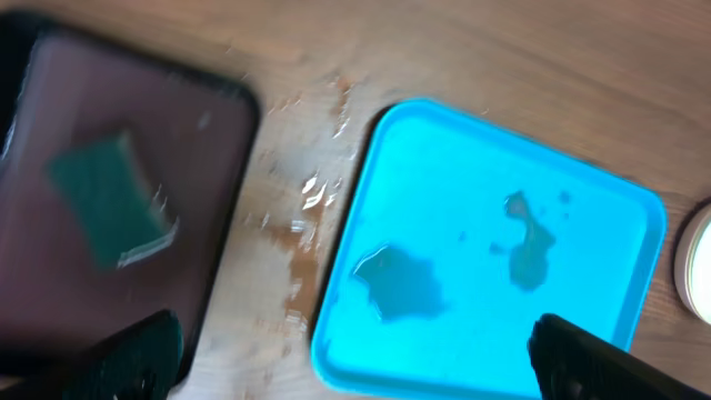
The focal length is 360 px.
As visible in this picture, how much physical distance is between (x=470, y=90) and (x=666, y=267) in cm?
38.4

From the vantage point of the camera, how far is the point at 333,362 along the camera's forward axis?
1.220 feet

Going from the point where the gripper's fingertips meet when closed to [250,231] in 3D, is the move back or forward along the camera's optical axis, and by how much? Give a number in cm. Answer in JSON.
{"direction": "forward", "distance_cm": 24.3}

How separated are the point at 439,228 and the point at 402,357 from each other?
0.15 metres

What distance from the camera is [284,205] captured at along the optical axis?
345 millimetres

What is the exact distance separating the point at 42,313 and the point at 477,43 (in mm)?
476

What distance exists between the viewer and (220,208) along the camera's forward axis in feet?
1.07

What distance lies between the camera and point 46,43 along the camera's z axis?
0.28 metres

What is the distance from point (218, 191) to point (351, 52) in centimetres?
18.2

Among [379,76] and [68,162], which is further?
[379,76]

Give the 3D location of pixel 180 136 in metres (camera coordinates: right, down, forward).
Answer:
(-0.153, -0.056, 0.311)

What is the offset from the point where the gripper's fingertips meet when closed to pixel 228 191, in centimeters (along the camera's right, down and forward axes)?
(-11.6, -4.2, 23.2)

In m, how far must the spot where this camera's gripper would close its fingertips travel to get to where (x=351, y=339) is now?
0.30

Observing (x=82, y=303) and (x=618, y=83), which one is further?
(x=618, y=83)

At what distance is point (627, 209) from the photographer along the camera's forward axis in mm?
460

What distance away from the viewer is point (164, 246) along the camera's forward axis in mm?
317

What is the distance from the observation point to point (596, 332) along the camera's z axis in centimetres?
46.7

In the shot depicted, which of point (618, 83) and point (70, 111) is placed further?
point (618, 83)

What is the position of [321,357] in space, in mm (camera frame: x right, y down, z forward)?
(-37, 158, 365)

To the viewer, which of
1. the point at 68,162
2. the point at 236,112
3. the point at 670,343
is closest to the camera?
the point at 68,162

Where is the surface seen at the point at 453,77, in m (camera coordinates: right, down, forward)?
(0.101, -0.131, 0.380)

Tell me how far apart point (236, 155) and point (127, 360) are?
0.27 meters

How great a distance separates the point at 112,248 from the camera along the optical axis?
0.925 feet

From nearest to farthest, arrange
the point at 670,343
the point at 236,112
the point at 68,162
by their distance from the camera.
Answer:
the point at 68,162, the point at 236,112, the point at 670,343

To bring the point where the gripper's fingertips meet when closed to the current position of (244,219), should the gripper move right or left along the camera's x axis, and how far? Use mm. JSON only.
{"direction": "left", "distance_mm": 104}

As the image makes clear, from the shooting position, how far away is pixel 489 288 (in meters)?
0.41

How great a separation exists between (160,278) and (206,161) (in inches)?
4.38
